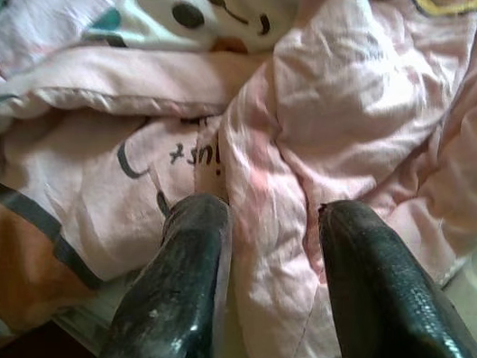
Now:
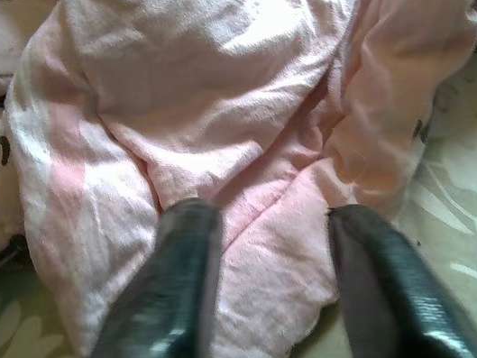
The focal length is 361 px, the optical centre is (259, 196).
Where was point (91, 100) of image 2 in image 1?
[275, 132]
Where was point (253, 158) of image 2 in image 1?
[370, 188]
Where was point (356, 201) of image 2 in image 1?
[442, 233]
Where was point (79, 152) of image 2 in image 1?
[265, 164]
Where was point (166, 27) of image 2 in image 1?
[334, 92]
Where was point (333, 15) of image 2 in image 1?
[442, 93]
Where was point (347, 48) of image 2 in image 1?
[448, 117]
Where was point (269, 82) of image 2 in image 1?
[390, 136]
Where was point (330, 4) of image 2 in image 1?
[441, 84]
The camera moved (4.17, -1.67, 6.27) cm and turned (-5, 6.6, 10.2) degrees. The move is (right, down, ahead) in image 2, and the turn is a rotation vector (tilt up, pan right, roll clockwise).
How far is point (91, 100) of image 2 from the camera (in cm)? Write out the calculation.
In image 1: (275, 132)
Lens distortion: small
Without the rotation = (275, 132) rotated by (5, -6.6, -10.2) degrees = (219, 101)
Parallax in x = 219 − 91 = 128 px
Pixels from centre = 219 − 259 = -40 px
Depth = (focal length × move right − pixels from centre × move ahead) ÷ parallax = (361 × 4.17 − (-40) × 6.27) ÷ 128 = (1505.37 − (-250.8)) ÷ 128 = 1756.17 ÷ 128 = 13.7 cm
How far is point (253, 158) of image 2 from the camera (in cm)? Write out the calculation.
In image 1: (370, 188)
Lens distortion: small
Without the rotation = (370, 188) rotated by (5, -6.6, -10.2) degrees = (321, 142)
Parallax in x = 321 − 253 = 68 px
Pixels from centre = 321 − 259 = 62 px
Depth = (focal length × move right − pixels from centre × move ahead) ÷ parallax = (361 × 4.17 − 62 × 6.27) ÷ 68 = (1505.37 − 388.74) ÷ 68 = 1116.63 ÷ 68 = 16.4 cm
